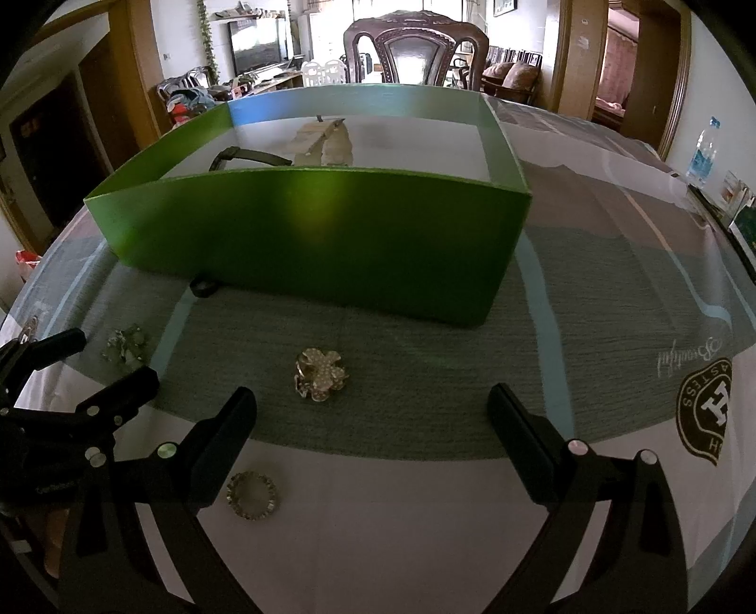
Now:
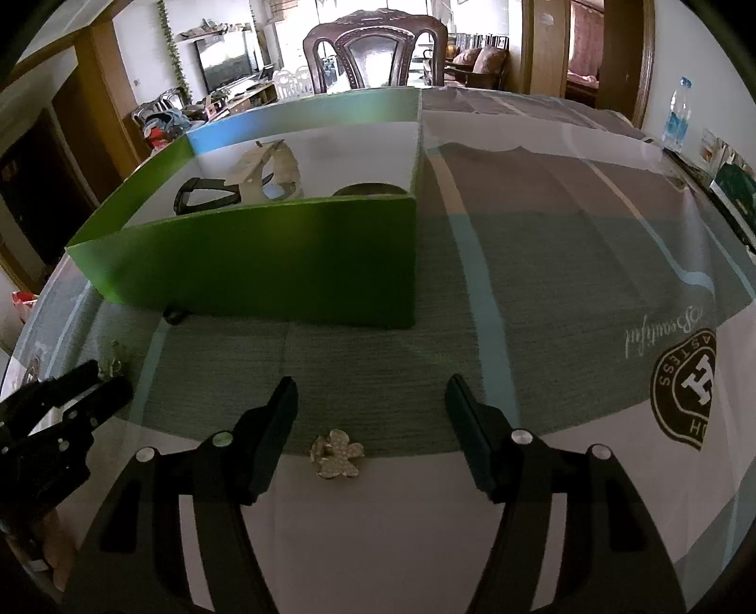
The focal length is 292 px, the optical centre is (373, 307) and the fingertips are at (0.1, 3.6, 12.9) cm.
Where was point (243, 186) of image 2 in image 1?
[298, 159]
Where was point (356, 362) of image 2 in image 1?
[422, 359]
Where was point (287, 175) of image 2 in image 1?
[340, 157]
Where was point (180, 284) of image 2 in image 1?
[215, 252]
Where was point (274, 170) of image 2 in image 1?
[326, 149]
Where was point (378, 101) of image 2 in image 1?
[438, 98]
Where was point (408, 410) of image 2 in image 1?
[476, 413]
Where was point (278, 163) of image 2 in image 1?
[332, 143]
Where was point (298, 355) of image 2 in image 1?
[357, 345]
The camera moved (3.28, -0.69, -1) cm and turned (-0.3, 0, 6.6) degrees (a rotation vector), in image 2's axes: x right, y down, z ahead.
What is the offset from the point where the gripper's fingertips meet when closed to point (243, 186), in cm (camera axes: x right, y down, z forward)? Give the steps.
In image 1: (298, 159)
Lens distortion: too large to triangulate
Depth ≈ 17.0 cm
Right of the camera ≈ -8.7 cm
Down from the camera ≈ -8.1 cm
From the fingertips = (right, down, depth) − fingertips = (-8.7, -8.1, 17.0) − (0.1, 3.6, 12.9) = (-8.8, -11.7, 4.1) cm
If I closed now, would that point be between the fingertips? no
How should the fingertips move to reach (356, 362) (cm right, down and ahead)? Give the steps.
In image 1: (422, 359)
Lens distortion: small
Without the rotation = (422, 359) rotated by (0.3, 0, -6.6) degrees = (428, 351)
Disparity in x = 428 − 356 = 72 px
Pixels from centre = 428 − 373 = 55 px
Depth = (focal length × move right − pixels from centre × move ahead) ÷ disparity = (292 × 3.28 − 55 × (-1)) ÷ 72 = (957.76 − (-55)) ÷ 72 = 1012.76 ÷ 72 = 14.1 cm
Right of the camera = (x − centre x) × depth ÷ focal length = (356 − 373) × 14.1 ÷ 292 = -0.8 cm
Down from the camera = (y − centre y) × depth ÷ focal length = (362 − 307) × 14.1 ÷ 292 = 2.7 cm
From the fingertips = (right, down, depth) − fingertips = (-0.8, 2.7, 14.1) − (0.1, 3.6, 12.9) = (-0.9, -0.9, 1.2) cm
If I closed now, would that point be between the fingertips? maybe
